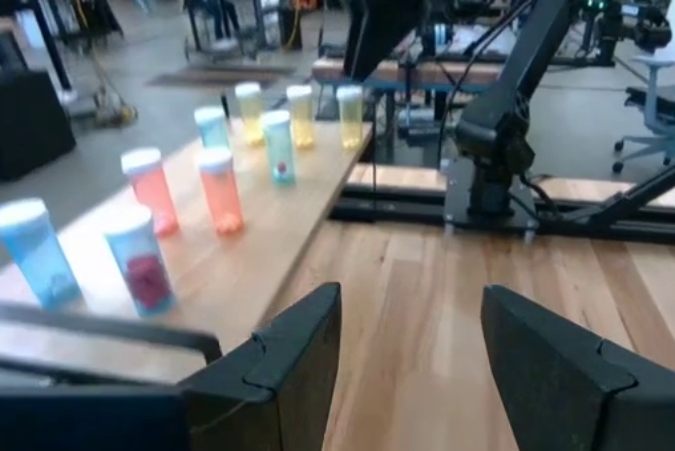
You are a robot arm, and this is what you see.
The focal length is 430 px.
Q1. Do you know how wide the pink medicine bottle at pixel x=140, y=160 is?
A1. 0.9 inches

Q2. What is the length of the pink medicine bottle at pixel x=140, y=160 at its widest or tallest, whichever is longer?
A2. 2.5 inches

Q3. Find the depth of the pink medicine bottle at pixel x=140, y=160.
A3. 11.9 inches

